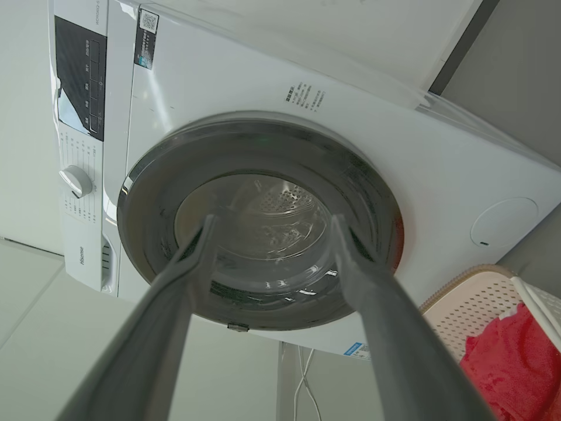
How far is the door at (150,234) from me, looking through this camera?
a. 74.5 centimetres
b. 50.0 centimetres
b. 50.0 centimetres
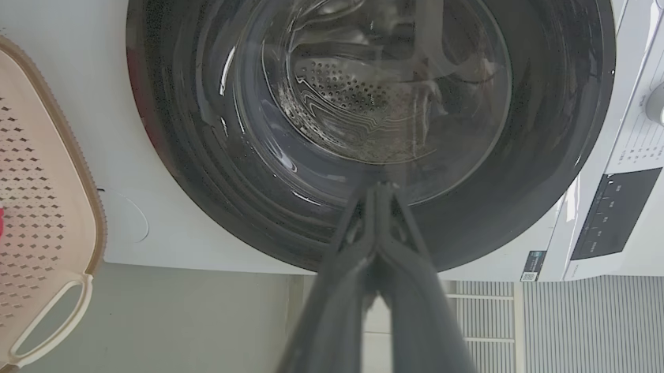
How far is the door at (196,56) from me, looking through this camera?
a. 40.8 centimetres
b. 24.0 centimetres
a. 40.8 centimetres
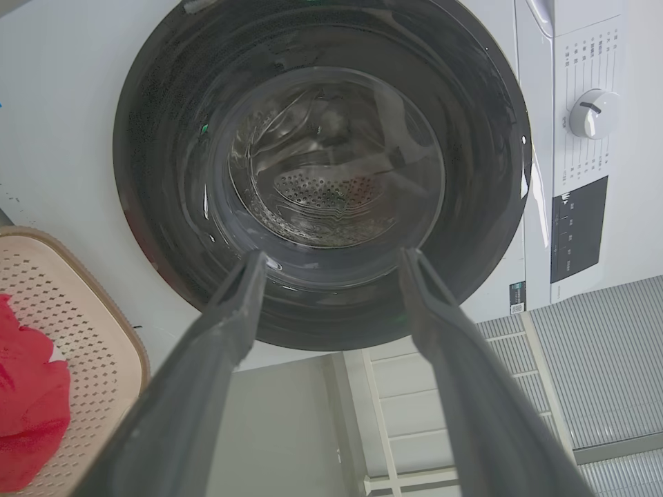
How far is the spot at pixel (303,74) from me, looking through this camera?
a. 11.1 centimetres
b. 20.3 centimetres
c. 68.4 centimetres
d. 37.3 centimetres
d. 37.3 centimetres
